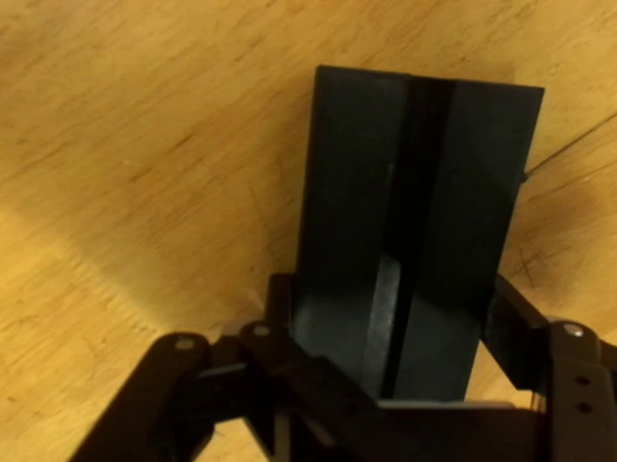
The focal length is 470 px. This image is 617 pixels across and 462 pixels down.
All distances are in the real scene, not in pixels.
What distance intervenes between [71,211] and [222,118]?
6.0 centimetres

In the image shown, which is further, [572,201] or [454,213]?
[572,201]

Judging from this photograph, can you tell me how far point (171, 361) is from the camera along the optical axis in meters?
0.106

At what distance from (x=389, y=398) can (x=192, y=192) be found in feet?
0.319

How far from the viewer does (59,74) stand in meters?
0.142

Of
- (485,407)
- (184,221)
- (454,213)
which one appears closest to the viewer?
(485,407)

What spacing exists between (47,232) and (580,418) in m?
0.159

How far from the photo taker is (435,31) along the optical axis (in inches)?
5.74

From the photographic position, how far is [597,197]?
16.8 centimetres

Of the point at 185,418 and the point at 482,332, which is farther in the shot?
the point at 482,332

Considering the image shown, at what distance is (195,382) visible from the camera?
104 mm

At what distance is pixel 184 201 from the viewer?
15.8 centimetres

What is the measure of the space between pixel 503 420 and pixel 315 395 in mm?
37

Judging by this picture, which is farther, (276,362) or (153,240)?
(153,240)

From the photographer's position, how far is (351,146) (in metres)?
0.131

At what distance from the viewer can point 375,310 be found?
0.505 ft

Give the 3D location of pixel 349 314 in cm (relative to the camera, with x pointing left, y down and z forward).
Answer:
(-1.3, 2.6, 14.8)

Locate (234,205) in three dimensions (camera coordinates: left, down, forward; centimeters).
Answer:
(2.5, -0.9, 16.0)

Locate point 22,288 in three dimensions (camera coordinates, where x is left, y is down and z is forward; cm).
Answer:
(10.1, 2.0, 16.4)

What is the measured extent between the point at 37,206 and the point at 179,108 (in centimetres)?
5.8

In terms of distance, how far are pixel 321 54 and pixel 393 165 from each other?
4.3cm

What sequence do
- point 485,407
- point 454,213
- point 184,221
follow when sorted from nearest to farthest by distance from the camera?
point 485,407 → point 454,213 → point 184,221

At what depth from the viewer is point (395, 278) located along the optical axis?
0.497 ft
